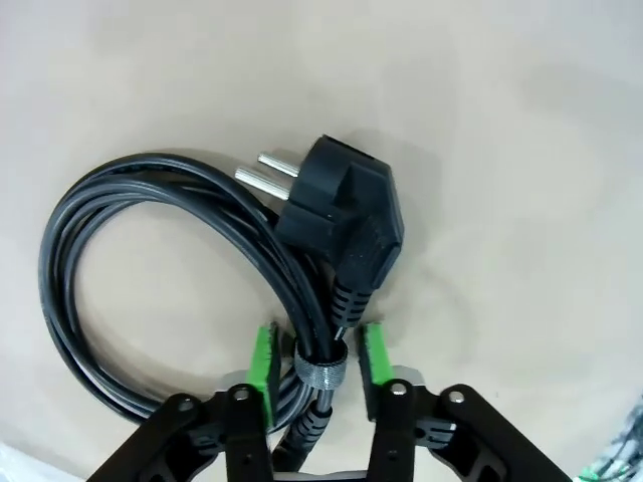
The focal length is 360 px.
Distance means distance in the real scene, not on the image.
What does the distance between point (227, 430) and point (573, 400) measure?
19.9 centimetres

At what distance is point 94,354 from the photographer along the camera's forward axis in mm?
167

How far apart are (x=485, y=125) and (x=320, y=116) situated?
0.195ft

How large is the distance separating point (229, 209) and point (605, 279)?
17.2 centimetres

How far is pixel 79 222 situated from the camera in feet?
0.44

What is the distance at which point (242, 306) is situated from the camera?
0.489 feet

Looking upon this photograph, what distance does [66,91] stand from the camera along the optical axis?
117mm

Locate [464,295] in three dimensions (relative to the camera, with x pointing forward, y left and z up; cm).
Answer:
(14.3, -6.0, -2.0)

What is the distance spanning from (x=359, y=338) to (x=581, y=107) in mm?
135

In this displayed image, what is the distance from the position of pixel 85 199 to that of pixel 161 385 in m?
0.10

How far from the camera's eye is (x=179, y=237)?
0.14 metres

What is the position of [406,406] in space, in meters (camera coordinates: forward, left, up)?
(0.094, -0.024, -0.045)

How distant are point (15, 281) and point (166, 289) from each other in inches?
4.22

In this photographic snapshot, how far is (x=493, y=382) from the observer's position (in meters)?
0.16

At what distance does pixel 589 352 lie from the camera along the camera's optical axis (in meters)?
0.15

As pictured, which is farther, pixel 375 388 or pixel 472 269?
pixel 472 269

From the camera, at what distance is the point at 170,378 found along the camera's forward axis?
0.17 meters

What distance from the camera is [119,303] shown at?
153 mm

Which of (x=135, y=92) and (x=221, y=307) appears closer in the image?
(x=135, y=92)

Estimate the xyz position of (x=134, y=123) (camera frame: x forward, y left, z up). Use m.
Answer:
(0.122, 0.072, 0.048)

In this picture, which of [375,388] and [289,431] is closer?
[375,388]
